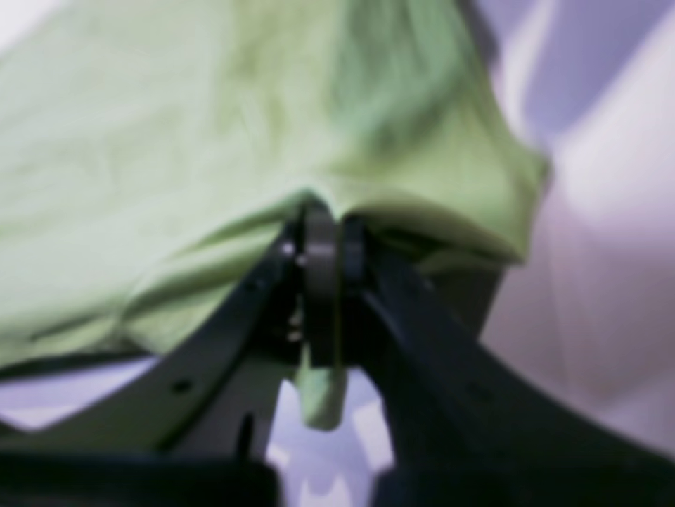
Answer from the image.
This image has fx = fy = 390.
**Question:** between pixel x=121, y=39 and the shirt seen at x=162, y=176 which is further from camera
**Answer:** Pixel x=121, y=39.

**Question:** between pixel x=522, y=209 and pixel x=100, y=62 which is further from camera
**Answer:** Pixel x=100, y=62.

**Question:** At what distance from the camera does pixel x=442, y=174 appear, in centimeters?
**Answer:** 18.4 centimetres.

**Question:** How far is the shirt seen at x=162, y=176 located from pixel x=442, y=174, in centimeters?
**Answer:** 17.8 centimetres.

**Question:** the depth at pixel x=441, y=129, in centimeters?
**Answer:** 18.9 centimetres.

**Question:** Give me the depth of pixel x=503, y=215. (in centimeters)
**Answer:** 18.0 centimetres.

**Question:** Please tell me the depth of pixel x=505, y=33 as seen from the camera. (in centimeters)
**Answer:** 20.1 centimetres.

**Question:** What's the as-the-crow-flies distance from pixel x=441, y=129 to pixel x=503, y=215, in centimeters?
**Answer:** 5.1 centimetres.

